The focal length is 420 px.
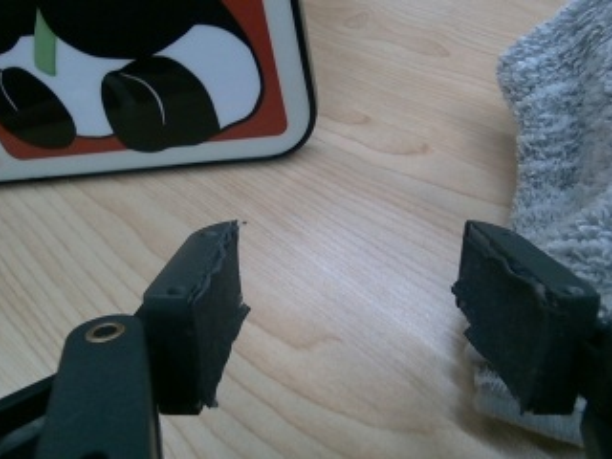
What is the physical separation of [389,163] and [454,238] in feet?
0.153

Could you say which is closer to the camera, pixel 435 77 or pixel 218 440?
pixel 218 440

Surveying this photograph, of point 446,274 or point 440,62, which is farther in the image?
point 440,62

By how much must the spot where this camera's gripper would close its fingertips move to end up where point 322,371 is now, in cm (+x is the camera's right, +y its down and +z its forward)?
(-0.5, 4.8, 4.6)

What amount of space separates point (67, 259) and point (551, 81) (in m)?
0.224

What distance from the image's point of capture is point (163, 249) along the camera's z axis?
0.643 feet

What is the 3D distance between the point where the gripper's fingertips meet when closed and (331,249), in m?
0.068

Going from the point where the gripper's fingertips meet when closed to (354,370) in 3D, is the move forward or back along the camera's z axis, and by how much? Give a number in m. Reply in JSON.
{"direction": "forward", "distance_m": 0.044}

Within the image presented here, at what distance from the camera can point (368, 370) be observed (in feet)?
0.511

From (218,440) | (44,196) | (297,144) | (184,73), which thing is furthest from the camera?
(44,196)

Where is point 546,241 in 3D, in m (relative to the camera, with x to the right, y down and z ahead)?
(0.071, 0.004, 0.121)

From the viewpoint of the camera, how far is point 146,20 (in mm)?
161

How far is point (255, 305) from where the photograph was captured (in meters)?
0.175

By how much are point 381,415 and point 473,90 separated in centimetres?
15.5

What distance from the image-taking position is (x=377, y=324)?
6.38 inches

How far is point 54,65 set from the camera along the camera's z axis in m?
0.176

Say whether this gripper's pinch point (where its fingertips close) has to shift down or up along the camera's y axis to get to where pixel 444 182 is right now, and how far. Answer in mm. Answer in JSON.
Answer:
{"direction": "up", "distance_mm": 27}

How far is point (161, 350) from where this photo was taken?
2.43 inches

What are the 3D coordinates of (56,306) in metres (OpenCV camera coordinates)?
(-0.115, 0.036, 0.194)

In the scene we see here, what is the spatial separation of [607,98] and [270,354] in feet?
0.481

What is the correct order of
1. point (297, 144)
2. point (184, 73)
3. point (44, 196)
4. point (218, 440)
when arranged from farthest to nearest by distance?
point (44, 196), point (297, 144), point (184, 73), point (218, 440)

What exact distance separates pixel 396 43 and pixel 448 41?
0.027 metres

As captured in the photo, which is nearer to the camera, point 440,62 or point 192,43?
point 192,43

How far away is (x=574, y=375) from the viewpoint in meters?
0.070

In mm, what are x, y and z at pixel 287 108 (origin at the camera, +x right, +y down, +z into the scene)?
(-8, -54, 184)

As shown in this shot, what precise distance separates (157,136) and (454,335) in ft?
0.517

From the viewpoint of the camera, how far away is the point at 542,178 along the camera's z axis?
0.152 metres
